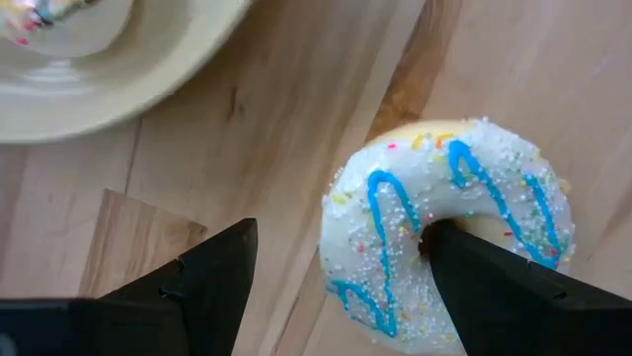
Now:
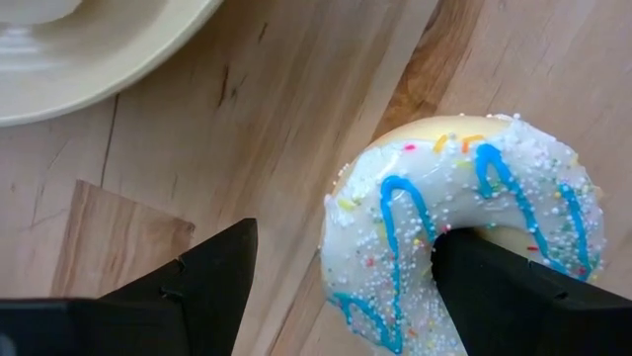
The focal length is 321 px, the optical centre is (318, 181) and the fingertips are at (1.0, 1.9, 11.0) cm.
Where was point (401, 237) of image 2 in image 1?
[387, 225]
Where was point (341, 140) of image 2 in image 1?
[335, 148]
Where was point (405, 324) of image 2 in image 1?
[397, 308]
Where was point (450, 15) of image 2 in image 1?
[426, 38]
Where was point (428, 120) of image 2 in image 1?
[410, 125]
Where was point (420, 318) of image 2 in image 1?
[411, 303]
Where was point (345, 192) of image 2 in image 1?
[338, 188]
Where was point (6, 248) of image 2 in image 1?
[41, 251]
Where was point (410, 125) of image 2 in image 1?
[395, 130]
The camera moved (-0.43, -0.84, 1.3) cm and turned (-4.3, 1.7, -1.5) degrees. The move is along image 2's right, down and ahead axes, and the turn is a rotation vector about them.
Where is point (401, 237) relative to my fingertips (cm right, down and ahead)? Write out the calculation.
In image 1: (387, 225)
Lens distortion: small
Corrected for the turn = (387, 225) rotated by (4.3, -1.7, 1.5) degrees = (376, 202)
Shift in y = 202 - 237 = -35 px
Pixels from centre = 202 - 181 = 21 px
Depth = (focal length · move down - pixels from centre · move ahead) / shift = (321 · (-0.84) - 21 · 1.3) / (-35) = (-269.64 - 27.3) / (-35) = -296.94 / (-35) = 8.5 cm
Right of the camera = (x - centre x) · depth / focal length = (401 - 318) · 8.5 / 321 = 2.2 cm
Down from the camera = (y - centre y) · depth / focal length = (237 - 181) · 8.5 / 321 = 1.5 cm
From the fingertips = (right, down, depth) - fingertips = (2.2, 1.5, 8.5) - (1.0, 1.9, 11.0) = (1.2, -0.4, -2.5) cm
If I closed now, would that point be between the fingertips? maybe
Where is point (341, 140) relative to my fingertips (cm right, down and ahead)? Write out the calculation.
In image 1: (335, 148)
Lens distortion: small
Corrected for the turn = (335, 148) rotated by (4.3, -1.7, 1.5) degrees = (327, 124)
Shift in y = 124 - 140 = -16 px
Pixels from centre = 124 - 181 = -57 px
Depth = (focal length · move down - pixels from centre · move ahead) / shift = (321 · (-0.84) - (-57) · 1.3) / (-16) = (-269.64 - (-74.1)) / (-16) = -195.54 / (-16) = 12.2 cm
Right of the camera = (x - centre x) · depth / focal length = (341 - 318) · 12.2 / 321 = 0.9 cm
Down from the camera = (y - centre y) · depth / focal length = (140 - 181) · 12.2 / 321 = -1.6 cm
From the fingertips = (right, down, depth) - fingertips = (0.9, -1.6, 12.2) - (1.0, 1.9, 11.0) = (-0.1, -3.5, 1.2) cm
If I closed now, would that point be between the fingertips? no
